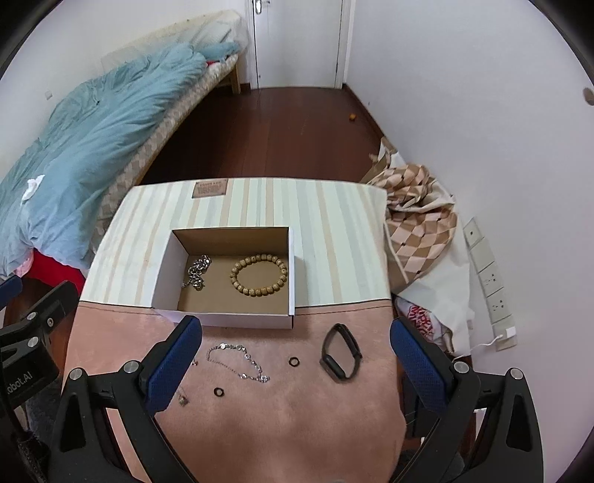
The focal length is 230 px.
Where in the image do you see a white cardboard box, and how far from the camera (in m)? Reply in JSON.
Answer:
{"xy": [229, 317], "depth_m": 0.247}

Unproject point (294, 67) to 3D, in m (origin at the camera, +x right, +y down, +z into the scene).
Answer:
(-0.007, -1.821, 1.702)

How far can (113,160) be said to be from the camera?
0.423 metres

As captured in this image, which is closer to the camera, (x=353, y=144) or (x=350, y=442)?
(x=350, y=442)

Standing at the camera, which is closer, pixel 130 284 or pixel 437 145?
pixel 130 284

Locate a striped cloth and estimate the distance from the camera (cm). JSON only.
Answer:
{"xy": [326, 226], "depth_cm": 39.1}

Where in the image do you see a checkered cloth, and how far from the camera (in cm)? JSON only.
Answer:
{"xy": [415, 219], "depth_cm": 71.3}

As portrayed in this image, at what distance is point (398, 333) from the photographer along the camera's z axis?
9.6 centimetres

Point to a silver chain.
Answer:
(196, 271)

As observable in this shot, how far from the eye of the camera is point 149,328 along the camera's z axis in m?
0.289

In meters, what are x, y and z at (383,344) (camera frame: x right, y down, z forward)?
(0.124, 0.128, 0.286)

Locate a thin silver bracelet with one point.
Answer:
[237, 360]

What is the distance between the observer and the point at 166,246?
28.3 centimetres

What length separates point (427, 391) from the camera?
0.064 m

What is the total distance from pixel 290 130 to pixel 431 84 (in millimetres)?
960

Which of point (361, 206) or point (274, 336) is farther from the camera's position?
point (361, 206)

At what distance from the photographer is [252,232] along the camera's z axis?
30.8 cm

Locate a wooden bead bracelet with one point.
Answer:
[258,274]

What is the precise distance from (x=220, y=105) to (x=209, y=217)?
1.857m

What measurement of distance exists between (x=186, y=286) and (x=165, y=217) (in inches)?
6.71

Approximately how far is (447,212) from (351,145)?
2.894ft

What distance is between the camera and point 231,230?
0.302 metres

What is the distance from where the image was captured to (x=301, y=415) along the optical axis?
238 millimetres
